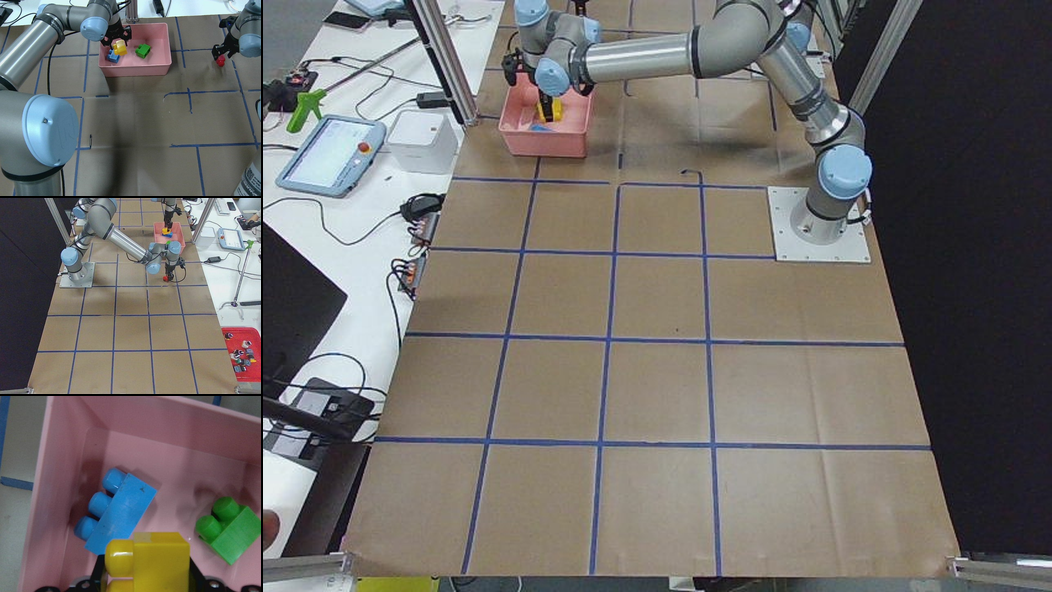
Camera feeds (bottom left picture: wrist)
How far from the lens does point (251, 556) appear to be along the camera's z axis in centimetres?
26.1

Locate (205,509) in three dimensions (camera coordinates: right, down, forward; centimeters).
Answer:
(9.8, 1.9, 24.9)

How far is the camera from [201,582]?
0.367 ft

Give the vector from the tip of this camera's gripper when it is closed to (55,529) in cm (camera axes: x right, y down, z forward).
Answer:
(-8.8, -2.4, 2.5)

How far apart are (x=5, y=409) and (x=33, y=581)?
19.5cm

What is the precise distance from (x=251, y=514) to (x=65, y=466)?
0.211 metres

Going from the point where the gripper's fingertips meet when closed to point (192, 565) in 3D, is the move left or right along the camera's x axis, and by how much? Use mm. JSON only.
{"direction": "right", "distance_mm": 31}

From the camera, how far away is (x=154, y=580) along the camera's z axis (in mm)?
127

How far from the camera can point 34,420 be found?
22.4cm

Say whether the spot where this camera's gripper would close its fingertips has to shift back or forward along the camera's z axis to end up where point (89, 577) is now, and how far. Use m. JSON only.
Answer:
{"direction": "back", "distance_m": 0.039}

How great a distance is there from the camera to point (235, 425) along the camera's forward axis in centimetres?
15.0

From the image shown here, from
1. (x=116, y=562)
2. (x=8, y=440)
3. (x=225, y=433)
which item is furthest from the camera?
(x=8, y=440)

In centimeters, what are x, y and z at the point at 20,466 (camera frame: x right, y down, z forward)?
(-13.4, -3.4, 22.7)

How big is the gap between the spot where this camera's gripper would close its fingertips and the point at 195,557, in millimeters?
122

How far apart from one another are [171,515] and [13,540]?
201 mm

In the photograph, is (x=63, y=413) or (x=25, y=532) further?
(x=25, y=532)

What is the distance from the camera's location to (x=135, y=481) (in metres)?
0.205

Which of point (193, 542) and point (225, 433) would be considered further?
point (193, 542)

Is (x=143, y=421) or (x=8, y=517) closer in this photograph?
(x=143, y=421)

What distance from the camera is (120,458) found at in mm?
233

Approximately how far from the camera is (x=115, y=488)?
0.208 metres

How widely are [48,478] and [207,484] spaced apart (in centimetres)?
19.0

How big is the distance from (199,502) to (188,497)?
0.66 inches

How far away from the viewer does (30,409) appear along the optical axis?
0.222m

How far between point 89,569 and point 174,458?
0.584 ft

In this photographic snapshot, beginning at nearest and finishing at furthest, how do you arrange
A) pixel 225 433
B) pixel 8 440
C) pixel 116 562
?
1. pixel 116 562
2. pixel 225 433
3. pixel 8 440

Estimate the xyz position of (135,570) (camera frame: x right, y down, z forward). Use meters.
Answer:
(0.003, 0.051, 0.127)
